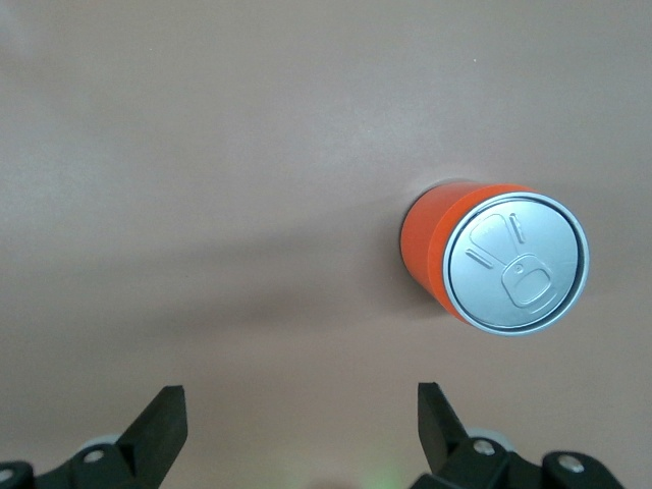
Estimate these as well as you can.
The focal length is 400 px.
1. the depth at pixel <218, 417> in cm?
68.9 centimetres
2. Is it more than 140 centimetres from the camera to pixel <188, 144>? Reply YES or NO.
NO
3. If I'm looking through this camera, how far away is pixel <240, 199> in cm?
62.2 centimetres
